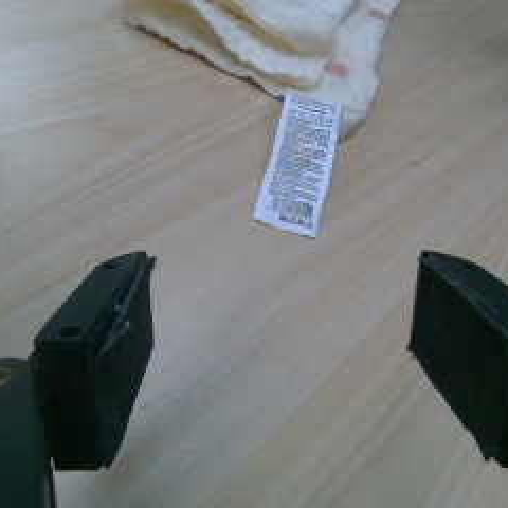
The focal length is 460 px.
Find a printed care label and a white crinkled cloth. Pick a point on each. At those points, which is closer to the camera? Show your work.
Printed care label: at (299, 166), depth ≈ 21.4 cm
White crinkled cloth: at (299, 45), depth ≈ 26.3 cm
Compare the depths: 21.4 < 26.3
Answer: printed care label
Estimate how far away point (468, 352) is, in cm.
7.8
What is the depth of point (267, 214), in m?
0.199
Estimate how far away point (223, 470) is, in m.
0.136
